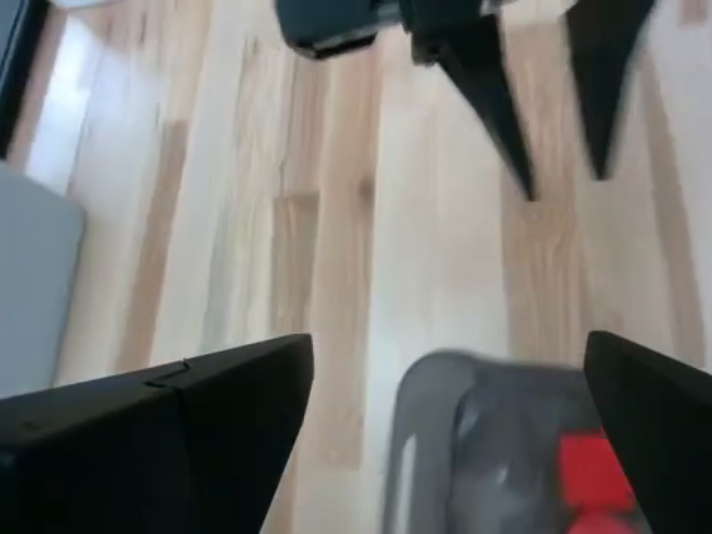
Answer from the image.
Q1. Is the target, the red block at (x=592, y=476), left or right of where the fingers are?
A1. For the red block at (x=592, y=476), it's right.

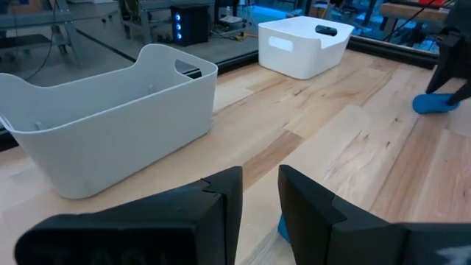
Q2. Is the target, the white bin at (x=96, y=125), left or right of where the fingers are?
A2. For the white bin at (x=96, y=125), it's left.

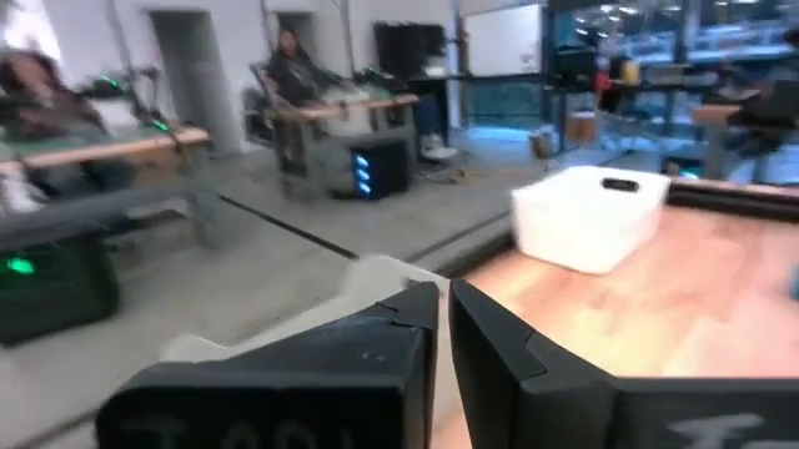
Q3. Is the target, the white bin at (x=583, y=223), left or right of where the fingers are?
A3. For the white bin at (x=583, y=223), it's right.

